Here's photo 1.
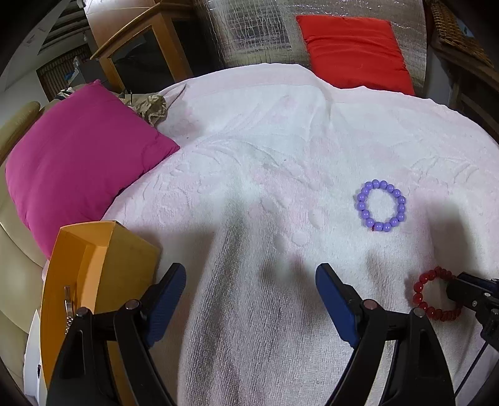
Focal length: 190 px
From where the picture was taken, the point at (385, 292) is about 12 centimeters away.
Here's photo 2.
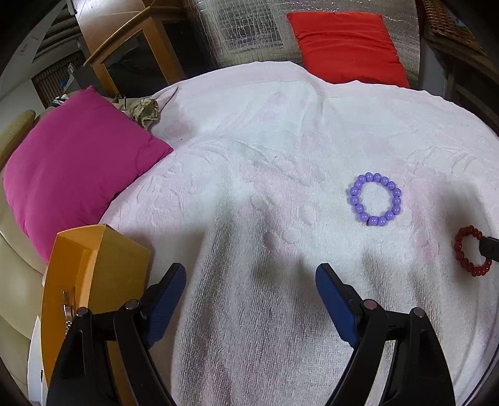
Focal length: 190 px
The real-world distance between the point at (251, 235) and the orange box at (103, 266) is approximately 13 centimeters.
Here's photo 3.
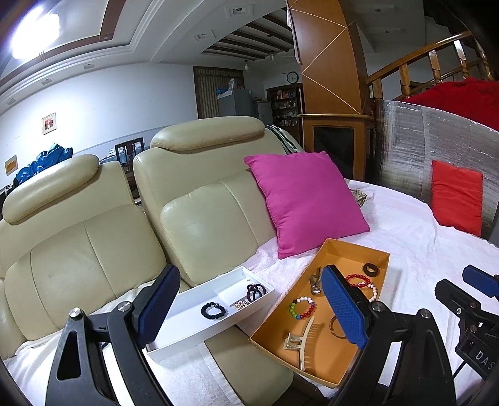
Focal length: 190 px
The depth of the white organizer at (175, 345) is 30 centimeters.
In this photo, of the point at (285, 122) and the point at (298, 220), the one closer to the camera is the point at (298, 220).
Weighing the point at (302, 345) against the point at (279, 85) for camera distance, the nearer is the point at (302, 345).
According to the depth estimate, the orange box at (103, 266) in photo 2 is 12 centimeters from the camera.
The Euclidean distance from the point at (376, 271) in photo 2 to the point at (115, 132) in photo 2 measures 46 centimeters.
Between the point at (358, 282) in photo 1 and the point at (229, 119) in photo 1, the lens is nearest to the point at (358, 282) in photo 1.
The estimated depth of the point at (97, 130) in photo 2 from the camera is 27 centimeters.
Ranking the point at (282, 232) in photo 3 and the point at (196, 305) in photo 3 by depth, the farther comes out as the point at (282, 232) in photo 3.
